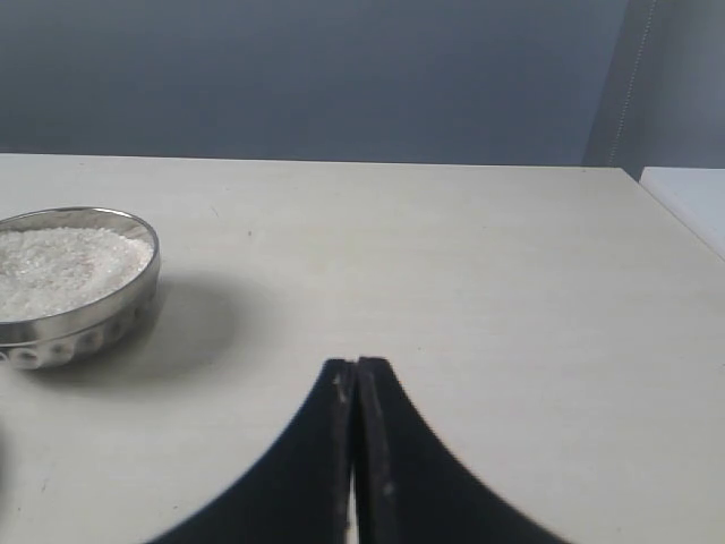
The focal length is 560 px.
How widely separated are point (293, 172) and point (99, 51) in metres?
0.397

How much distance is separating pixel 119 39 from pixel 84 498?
707mm

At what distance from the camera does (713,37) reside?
3.034 feet

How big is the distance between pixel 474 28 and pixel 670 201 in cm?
41.7

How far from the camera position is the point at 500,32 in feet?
2.877

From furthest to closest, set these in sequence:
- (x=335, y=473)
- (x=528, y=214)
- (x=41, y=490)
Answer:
(x=528, y=214) → (x=41, y=490) → (x=335, y=473)

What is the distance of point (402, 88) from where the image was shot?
903 mm

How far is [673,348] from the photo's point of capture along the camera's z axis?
416mm

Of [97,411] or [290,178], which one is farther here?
[290,178]

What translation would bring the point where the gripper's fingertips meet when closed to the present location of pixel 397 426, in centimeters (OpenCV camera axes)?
(0.6, -0.4, -3.3)

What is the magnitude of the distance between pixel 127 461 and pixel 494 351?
24.8cm

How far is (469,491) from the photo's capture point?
0.071 metres

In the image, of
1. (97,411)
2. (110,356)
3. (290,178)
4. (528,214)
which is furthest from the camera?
(290,178)

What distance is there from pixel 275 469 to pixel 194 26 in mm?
854

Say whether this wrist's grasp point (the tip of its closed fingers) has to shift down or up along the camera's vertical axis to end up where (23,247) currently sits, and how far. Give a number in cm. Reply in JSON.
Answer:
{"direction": "up", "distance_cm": 3.3}

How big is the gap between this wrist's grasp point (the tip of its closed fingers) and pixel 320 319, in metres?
0.310

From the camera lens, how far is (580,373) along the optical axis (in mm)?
389

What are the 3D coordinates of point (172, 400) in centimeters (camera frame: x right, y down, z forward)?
(-11.8, 9.6, 35.4)

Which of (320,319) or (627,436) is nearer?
(627,436)

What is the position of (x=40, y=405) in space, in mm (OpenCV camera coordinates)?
(-197, 96, 347)

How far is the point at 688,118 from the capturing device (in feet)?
3.269

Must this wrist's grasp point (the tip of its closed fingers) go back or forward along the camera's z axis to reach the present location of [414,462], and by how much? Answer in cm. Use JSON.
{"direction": "back", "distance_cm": 4.3}

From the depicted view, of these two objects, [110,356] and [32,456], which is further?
[110,356]

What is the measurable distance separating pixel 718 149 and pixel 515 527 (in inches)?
46.72

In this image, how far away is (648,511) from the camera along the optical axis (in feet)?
0.991

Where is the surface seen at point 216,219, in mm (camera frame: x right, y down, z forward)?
(-142, -29, 552)

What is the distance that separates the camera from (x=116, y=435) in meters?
0.330
